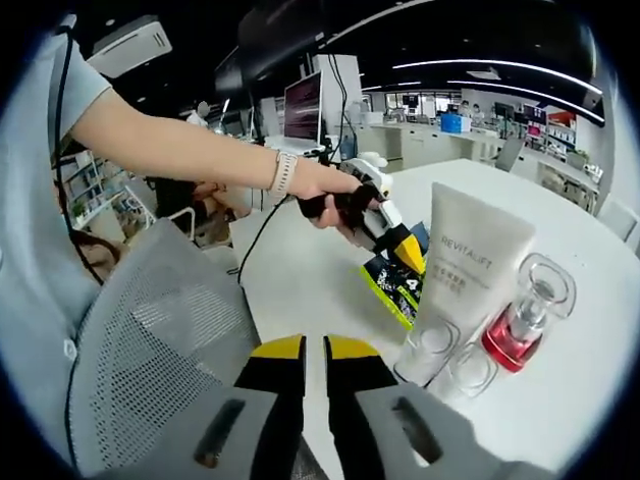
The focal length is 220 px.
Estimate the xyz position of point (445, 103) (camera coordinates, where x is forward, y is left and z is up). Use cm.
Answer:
(387.3, -316.1, 340.9)

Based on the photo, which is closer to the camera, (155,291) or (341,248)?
(155,291)

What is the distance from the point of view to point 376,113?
305.6cm

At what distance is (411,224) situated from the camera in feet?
1.370

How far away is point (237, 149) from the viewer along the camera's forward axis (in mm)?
218

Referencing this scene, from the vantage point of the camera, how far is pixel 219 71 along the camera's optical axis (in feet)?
4.175

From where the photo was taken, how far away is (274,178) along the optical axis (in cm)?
23.8

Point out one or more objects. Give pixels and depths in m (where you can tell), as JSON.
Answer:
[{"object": "white tube", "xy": [466, 276], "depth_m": 0.092}, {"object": "white tabletop", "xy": [605, 332]}, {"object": "small clear jar", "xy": [471, 369]}]

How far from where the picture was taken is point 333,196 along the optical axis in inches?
10.52

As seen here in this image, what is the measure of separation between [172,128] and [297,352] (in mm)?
256

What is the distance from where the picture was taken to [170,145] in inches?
7.11

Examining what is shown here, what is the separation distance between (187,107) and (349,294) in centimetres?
473.3

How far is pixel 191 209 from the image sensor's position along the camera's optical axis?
1.199m

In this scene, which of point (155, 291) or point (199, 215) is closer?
point (155, 291)

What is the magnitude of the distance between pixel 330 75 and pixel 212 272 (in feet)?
14.526

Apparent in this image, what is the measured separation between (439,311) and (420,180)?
2.090 feet

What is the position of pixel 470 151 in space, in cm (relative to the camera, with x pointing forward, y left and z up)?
(211.8, -196.2, 115.3)

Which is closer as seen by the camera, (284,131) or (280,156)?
(280,156)
